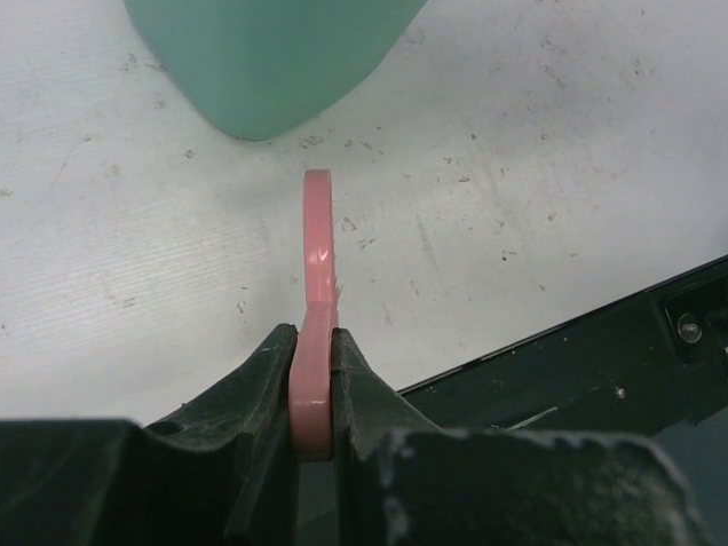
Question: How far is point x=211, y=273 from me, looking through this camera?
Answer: That's 0.386 meters.

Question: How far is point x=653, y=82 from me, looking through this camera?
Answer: That's 0.553 meters.

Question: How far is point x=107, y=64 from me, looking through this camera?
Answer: That's 0.382 meters.

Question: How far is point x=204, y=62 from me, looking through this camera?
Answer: That's 0.296 meters.

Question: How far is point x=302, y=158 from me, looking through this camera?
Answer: That's 0.422 meters.

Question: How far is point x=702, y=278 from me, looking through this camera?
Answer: That's 0.536 meters.

